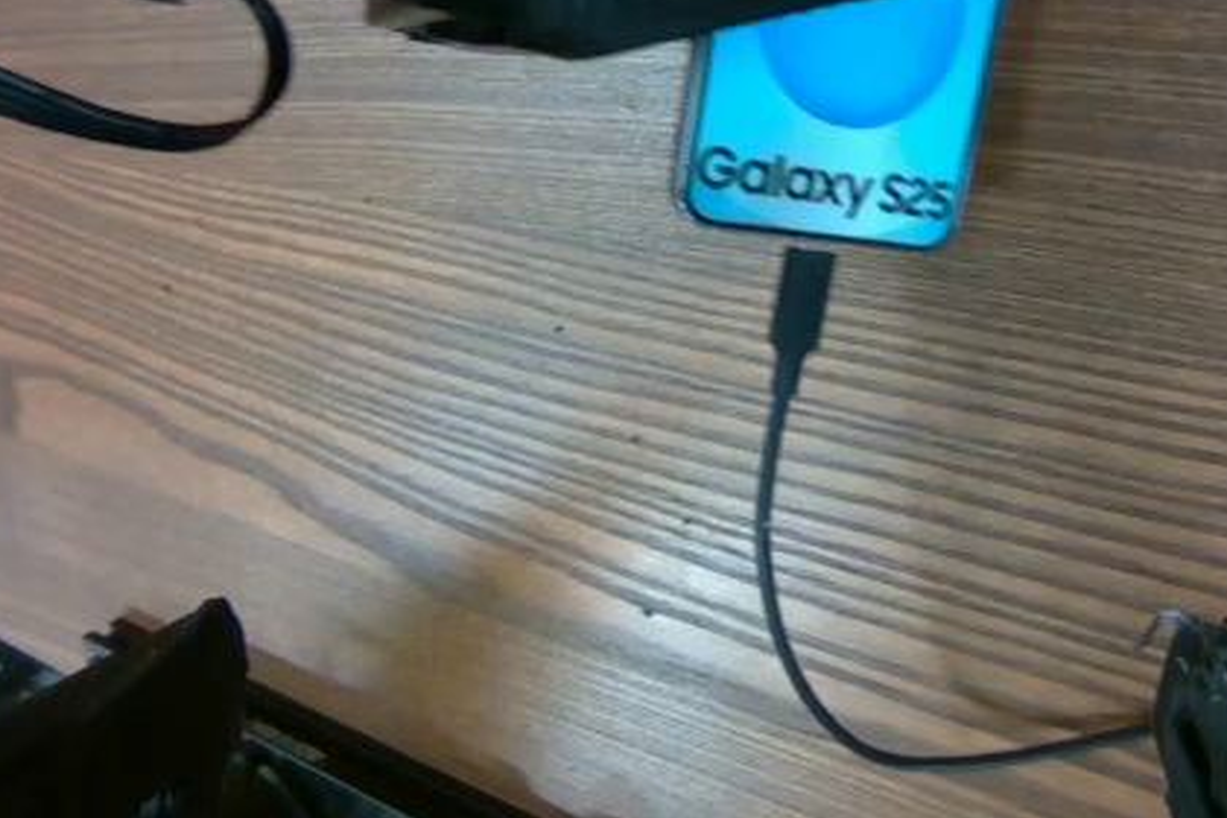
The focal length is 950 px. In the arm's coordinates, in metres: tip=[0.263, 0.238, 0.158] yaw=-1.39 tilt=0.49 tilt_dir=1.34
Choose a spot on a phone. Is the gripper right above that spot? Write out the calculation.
Phone: pixel (839, 89)
Going straight down, the gripper lands at: (995, 314)
Gap right in the image ≈ -0.032 m
Gap up in the image ≈ 0.056 m
Image right, in the arm's axes = (cos(yaw), sin(yaw)) = (cos(-1.39), sin(-1.39)) = (0.180, -0.984)
Image up, in the arm's axes = (-sin(yaw), cos(yaw)) = (0.984, 0.180)
Move = gap right × image right + gap up × image up = -0.032 × (0.180, -0.984) + 0.056 × (0.984, 0.180) = (0.049, 0.042) m
Target = tip + move = (0.263, 0.238) + (0.049, 0.042) = (0.312, 0.280) m
Length of the move = √(0.049² + 0.042²) = 0.065 m
Lined up (within 0.02 m)? 0.065 ≥ 0.02, so no
